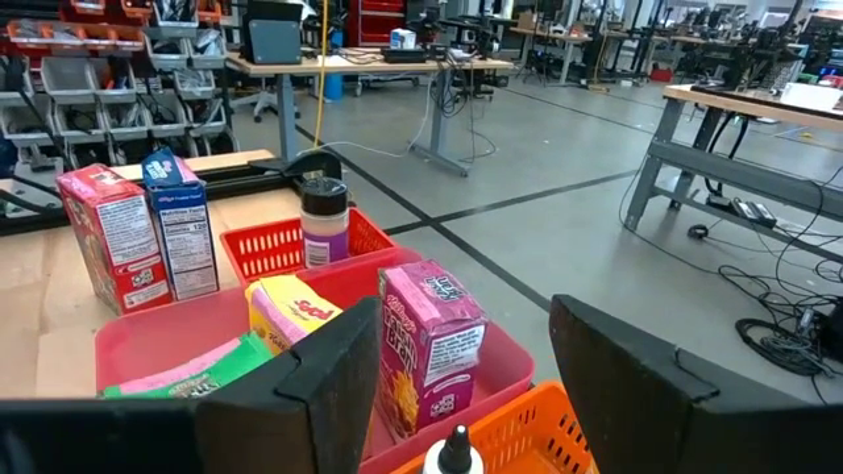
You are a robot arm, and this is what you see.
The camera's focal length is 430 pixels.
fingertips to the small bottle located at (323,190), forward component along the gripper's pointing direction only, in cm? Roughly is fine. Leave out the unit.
30

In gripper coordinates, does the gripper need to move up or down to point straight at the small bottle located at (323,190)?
down

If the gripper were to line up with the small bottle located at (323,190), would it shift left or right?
left

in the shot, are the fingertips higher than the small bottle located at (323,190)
no

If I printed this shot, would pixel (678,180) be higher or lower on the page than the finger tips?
higher

